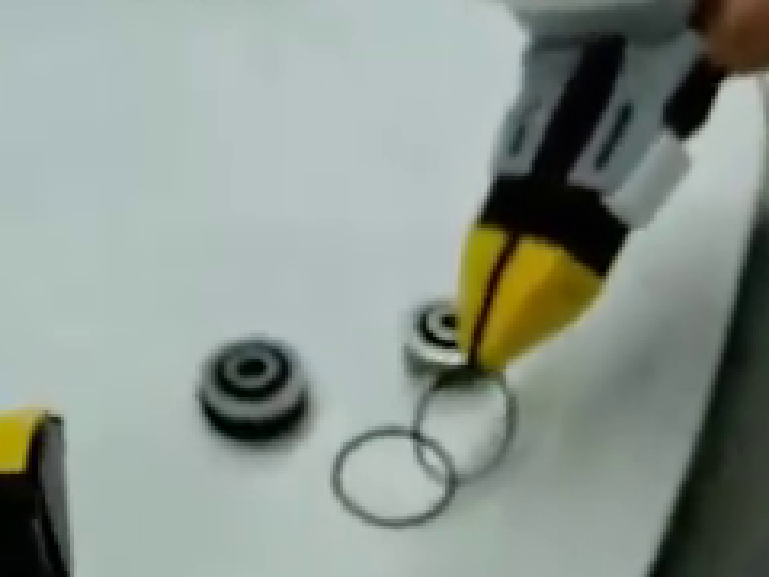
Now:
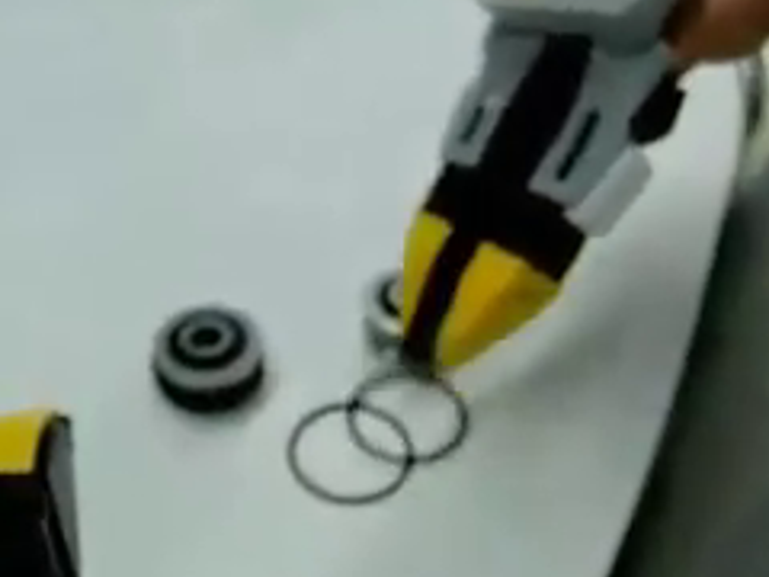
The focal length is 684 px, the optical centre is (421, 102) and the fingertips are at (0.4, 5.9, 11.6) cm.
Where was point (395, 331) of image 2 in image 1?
[435, 357]
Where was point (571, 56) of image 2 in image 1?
[608, 57]
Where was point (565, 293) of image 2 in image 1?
[606, 297]
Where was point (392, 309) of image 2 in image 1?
[432, 337]
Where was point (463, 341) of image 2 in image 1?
[506, 335]
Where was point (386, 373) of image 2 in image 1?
[426, 399]
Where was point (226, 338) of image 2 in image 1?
[271, 369]
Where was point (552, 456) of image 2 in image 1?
[589, 478]
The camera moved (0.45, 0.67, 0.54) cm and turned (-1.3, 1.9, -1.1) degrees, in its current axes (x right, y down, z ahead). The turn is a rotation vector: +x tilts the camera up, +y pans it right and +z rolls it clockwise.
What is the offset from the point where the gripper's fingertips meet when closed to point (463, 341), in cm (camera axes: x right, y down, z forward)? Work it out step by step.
In image 1: (506, 335)
Lens distortion: too large to triangulate
Depth by eye ≈ 22.1 cm
Right of the camera ≈ 1.4 cm
Down from the camera ≈ 8.1 cm
Offset = (right, down, depth) − fingertips = (1.4, 8.1, 22.1) − (0.4, 5.9, 11.6) = (1.0, 2.2, 10.5) cm
Between the fingers? no
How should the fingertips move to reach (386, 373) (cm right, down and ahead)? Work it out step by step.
In image 1: (426, 399)
Lens distortion: too large to triangulate
Depth by eye ≈ 25.3 cm
Right of the camera ≈ -1.4 cm
Down from the camera ≈ 10.6 cm
Offset = (right, down, depth) − fingertips = (-1.4, 10.6, 25.3) − (0.4, 5.9, 11.6) = (-1.8, 4.7, 13.7) cm
Between the fingers? no
